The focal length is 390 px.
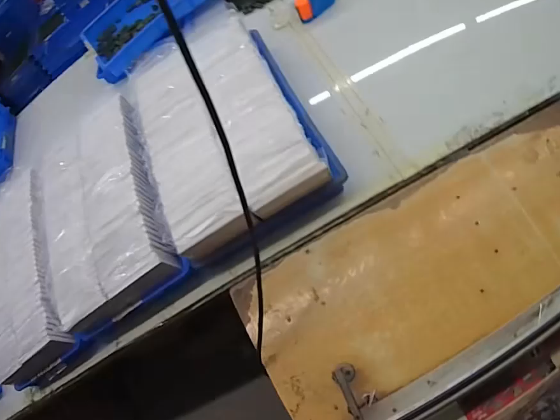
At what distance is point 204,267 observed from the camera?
31.83 inches

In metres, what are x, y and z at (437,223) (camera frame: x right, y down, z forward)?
(0.313, 0.026, 0.738)

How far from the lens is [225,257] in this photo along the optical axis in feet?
2.63

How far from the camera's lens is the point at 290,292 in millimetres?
795

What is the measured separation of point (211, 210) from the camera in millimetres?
706

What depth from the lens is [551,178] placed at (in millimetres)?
697

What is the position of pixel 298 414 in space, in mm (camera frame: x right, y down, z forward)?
(19, 401, 703)

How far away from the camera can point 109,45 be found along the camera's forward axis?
1.30m

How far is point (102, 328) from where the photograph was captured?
0.84 m

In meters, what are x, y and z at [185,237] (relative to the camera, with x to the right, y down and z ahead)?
(-0.179, 0.050, 0.722)

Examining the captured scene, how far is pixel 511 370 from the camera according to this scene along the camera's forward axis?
616mm

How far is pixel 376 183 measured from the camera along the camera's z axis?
0.80m
